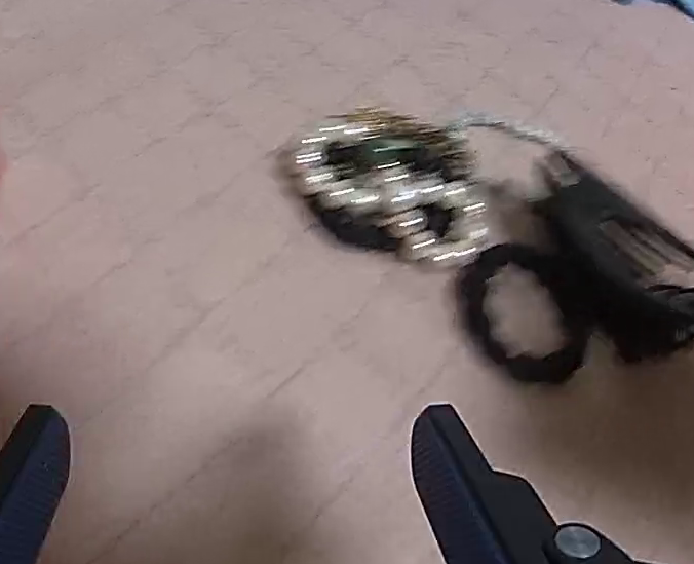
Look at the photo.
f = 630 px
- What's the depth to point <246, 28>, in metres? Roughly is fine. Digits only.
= 0.29
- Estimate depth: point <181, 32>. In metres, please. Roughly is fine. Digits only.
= 0.28
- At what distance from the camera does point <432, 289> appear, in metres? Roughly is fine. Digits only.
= 0.23
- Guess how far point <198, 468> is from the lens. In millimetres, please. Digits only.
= 174
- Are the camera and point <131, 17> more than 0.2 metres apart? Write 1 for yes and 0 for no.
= 1
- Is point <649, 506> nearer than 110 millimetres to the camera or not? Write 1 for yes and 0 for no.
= 0
